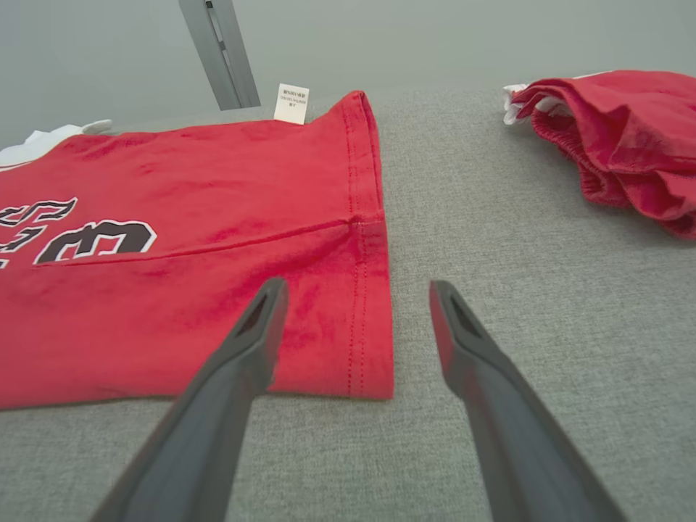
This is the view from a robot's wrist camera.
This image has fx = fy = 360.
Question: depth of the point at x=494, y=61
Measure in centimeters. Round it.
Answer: 62 cm.

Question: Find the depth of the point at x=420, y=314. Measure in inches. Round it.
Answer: 7 in.

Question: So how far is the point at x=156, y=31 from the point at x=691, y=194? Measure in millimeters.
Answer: 689 mm.

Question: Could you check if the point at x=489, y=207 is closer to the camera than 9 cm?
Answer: No.

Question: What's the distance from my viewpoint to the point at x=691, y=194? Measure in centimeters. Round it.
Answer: 16 cm.

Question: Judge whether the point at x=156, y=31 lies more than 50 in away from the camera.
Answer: No.

